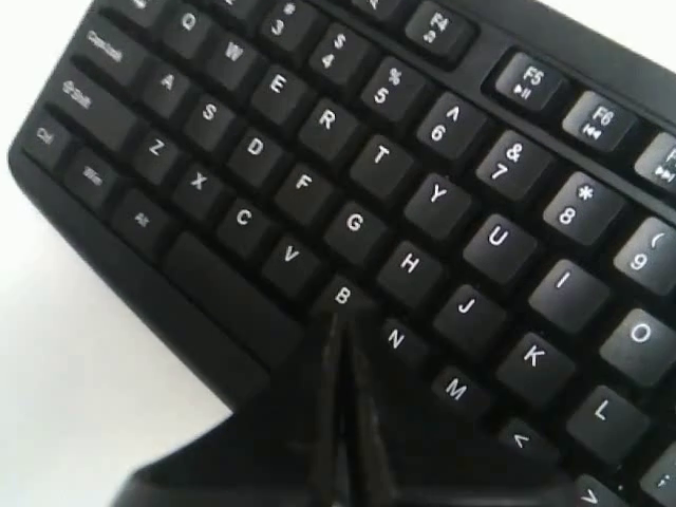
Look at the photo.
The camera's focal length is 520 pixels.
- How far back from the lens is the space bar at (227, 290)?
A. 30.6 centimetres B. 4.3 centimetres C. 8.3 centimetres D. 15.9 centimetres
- D
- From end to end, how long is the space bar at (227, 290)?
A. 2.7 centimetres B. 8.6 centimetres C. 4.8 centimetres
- C
